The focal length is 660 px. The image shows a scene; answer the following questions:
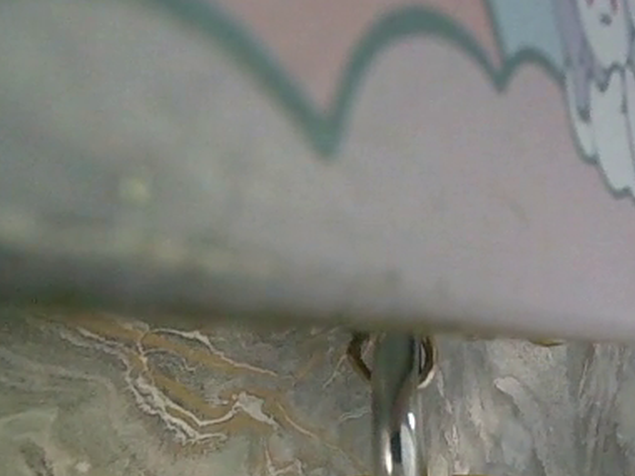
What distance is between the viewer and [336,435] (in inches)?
5.31

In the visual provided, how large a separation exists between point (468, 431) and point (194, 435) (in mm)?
97

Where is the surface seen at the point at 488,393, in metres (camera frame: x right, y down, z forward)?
(0.051, 0.046, 0.190)

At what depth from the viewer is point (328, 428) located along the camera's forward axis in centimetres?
13.3

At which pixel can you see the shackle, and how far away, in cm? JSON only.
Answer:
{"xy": [398, 433], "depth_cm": 7.1}

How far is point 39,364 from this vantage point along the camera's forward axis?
3.54 inches

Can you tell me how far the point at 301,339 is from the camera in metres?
0.129

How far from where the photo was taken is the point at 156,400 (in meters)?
0.103

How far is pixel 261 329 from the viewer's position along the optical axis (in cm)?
12.0

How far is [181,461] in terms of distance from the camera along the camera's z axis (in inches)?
4.17

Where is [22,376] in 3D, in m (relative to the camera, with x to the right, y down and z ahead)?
(-0.037, 0.018, 0.088)

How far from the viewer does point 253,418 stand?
0.118 metres

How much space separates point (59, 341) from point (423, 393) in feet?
0.315
